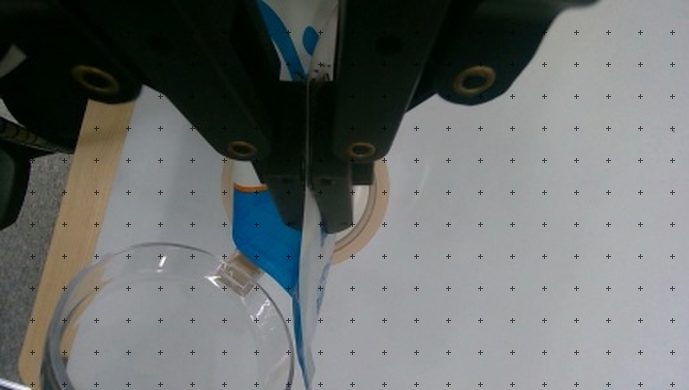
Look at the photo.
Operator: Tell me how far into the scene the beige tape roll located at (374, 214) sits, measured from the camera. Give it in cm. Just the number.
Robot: 16.8
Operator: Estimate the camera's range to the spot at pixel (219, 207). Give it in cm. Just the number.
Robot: 26.3
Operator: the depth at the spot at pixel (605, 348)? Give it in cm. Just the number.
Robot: 27.8
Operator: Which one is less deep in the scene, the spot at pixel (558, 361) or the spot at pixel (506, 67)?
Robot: spot at pixel (506, 67)
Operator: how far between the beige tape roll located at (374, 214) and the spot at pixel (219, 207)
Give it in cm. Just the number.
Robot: 14.3
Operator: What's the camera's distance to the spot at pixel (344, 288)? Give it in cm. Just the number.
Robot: 27.2
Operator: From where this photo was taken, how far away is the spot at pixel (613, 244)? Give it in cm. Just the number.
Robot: 26.6
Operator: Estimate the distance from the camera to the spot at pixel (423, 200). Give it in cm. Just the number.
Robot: 26.2
